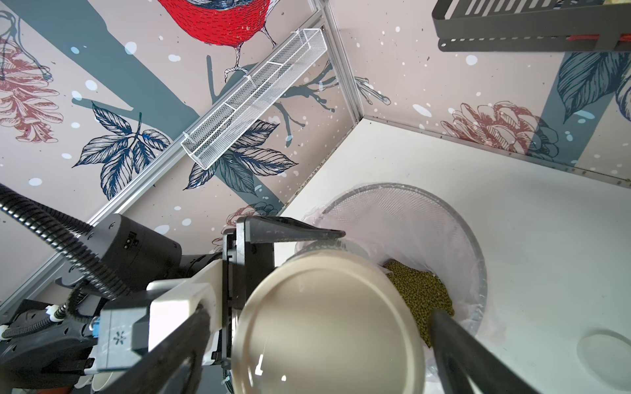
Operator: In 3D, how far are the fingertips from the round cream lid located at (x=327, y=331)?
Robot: 0.006 m
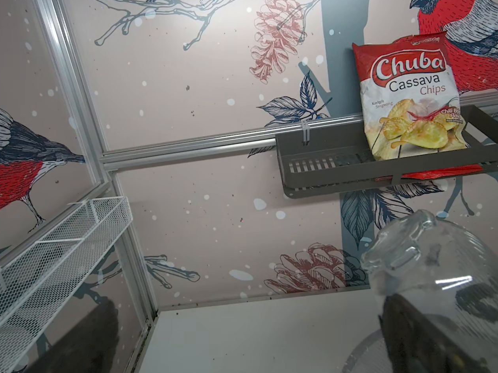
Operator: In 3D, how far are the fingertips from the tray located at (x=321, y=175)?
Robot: 0.396 m
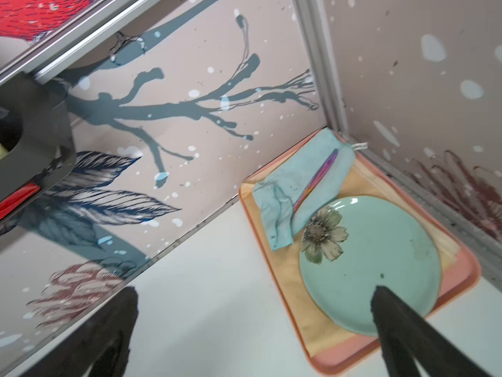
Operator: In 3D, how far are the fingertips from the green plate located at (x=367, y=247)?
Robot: 0.352 m
